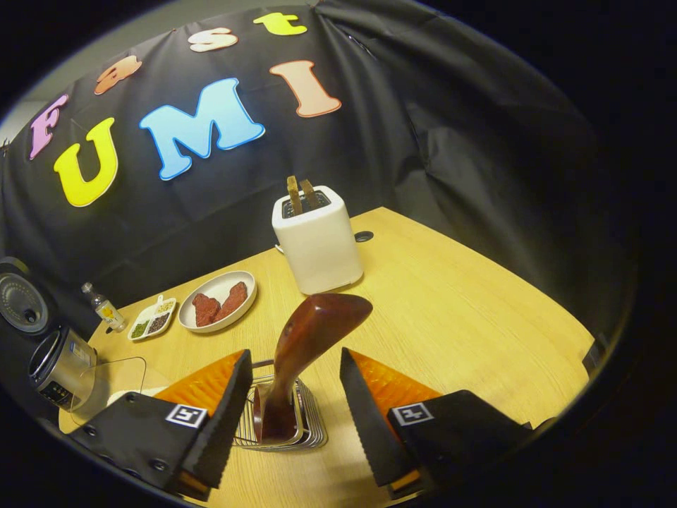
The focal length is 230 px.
Operator: Camera-to-spot at pixel x=132, y=326 range?
Robot: 15.5 inches
Operator: how far is it the spot at pixel x=273, y=290 to the spot at pixel x=269, y=257
Robot: 7.2 inches
Operator: Distance of the spot at pixel x=260, y=140 from camera < 9.5 inches? Yes or no?
Robot: no
Operator: Report the depth value at the spot at pixel x=269, y=257.
Robot: 23.7 inches
Operator: Distance from camera to the spot at pixel x=318, y=325: does it exceed 7 inches? Yes or no?
Robot: no
Operator: Tell me how far into the scene the spot at pixel x=230, y=317 sits, measured from the camera.
Robot: 14.1 inches
